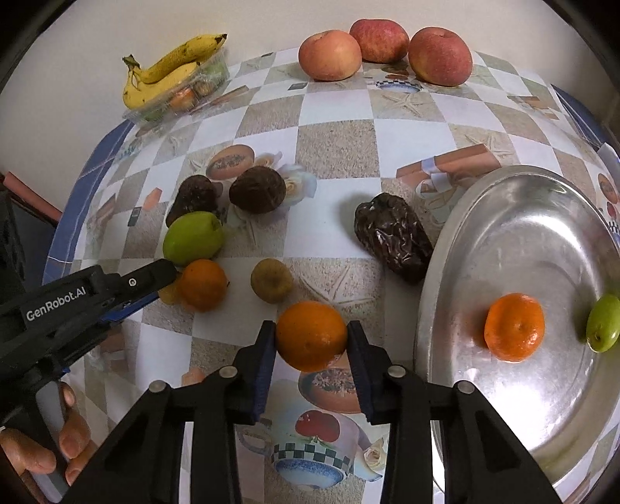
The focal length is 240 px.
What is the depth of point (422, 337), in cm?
9.5
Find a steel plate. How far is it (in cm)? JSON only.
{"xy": [508, 232], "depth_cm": 12.2}
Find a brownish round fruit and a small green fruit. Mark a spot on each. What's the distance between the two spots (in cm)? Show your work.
Brownish round fruit: pixel (272, 278), depth ≈ 13.5 cm
Small green fruit: pixel (194, 237), depth ≈ 14.6 cm
Difference across the image ≈ 6.2 cm
Depth difference = 14.6 - 13.5 = 1.1 cm
Distance = sqrt(difference across the image^2 + depth difference^2) = sqrt(6.2^2 + 1.1^2) = 6.3 cm
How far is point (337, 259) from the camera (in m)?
0.149
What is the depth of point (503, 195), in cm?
11.1
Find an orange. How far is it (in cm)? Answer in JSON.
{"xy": [310, 331], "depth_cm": 10.5}
